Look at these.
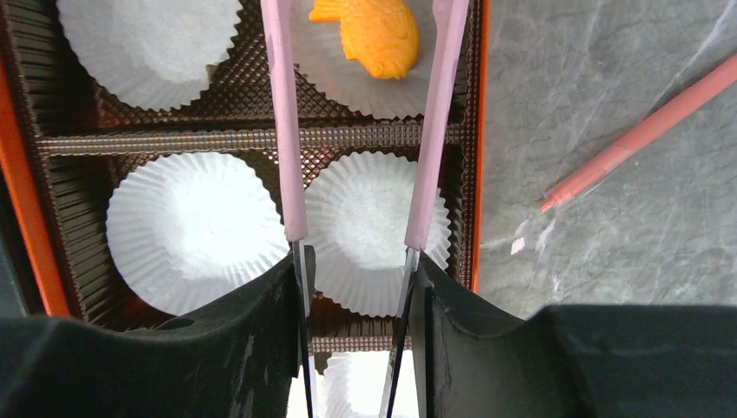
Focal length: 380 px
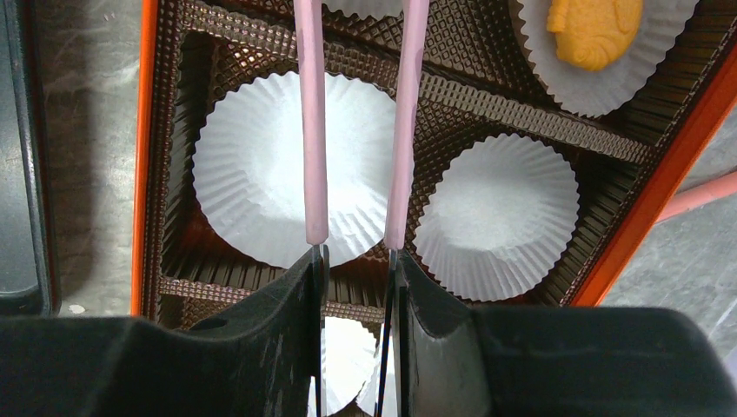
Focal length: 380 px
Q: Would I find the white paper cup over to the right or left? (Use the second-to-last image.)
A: left
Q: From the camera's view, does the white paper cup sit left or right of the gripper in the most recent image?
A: right
